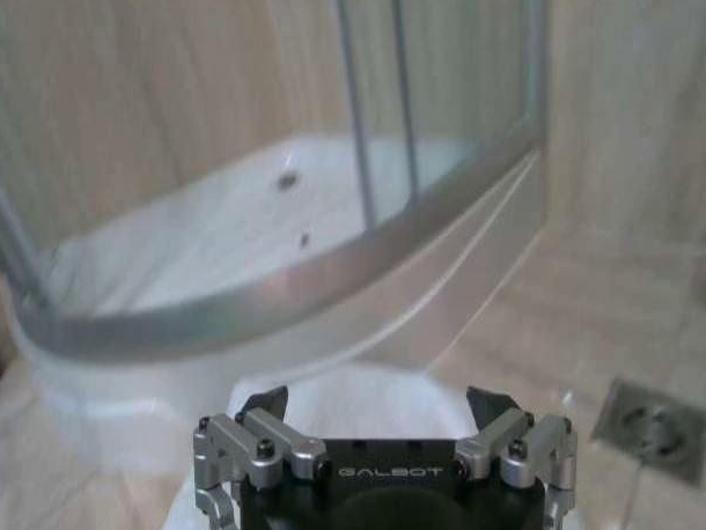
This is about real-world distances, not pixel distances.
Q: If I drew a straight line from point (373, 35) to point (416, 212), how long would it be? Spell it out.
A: eight inches
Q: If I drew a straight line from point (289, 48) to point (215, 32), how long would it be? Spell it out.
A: nine inches
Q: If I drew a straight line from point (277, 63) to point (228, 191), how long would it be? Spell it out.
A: fifteen inches
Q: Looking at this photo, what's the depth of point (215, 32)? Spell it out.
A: forty-four inches
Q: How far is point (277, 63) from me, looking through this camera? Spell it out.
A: forty-seven inches
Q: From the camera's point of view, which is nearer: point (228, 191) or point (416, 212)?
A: point (416, 212)
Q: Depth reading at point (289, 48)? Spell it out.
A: forty-five inches
